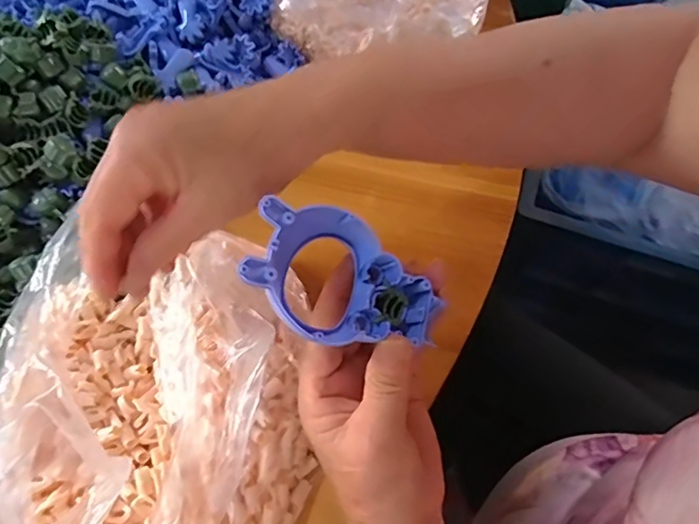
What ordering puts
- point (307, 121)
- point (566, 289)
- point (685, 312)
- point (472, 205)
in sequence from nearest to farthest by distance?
point (307, 121)
point (472, 205)
point (685, 312)
point (566, 289)

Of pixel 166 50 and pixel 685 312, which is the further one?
pixel 685 312

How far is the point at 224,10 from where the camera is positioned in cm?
41.2

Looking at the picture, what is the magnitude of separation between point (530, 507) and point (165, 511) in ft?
0.826

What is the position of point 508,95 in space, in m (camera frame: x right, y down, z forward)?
(0.076, -0.079, 0.258)

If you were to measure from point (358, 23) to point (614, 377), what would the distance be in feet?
1.376

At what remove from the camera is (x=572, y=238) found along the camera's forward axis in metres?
0.789

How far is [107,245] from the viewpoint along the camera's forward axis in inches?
8.88

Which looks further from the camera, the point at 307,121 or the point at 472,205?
the point at 472,205

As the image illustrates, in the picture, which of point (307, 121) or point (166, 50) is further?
point (166, 50)

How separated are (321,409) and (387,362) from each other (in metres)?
0.041

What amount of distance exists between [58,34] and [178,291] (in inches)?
8.21

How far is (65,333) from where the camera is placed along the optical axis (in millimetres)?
298

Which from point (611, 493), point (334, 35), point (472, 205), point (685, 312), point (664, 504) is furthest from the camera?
point (685, 312)

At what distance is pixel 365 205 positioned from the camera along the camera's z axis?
37.3cm

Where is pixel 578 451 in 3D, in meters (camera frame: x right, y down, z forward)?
(0.176, 0.146, 0.408)

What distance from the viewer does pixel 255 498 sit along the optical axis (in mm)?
265

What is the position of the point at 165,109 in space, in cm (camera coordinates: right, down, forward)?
(-7.5, -6.1, 21.4)

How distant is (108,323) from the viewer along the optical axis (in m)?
0.314

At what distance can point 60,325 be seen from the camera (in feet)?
0.974

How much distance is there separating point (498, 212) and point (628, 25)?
0.136 metres

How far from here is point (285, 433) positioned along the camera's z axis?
0.922 feet
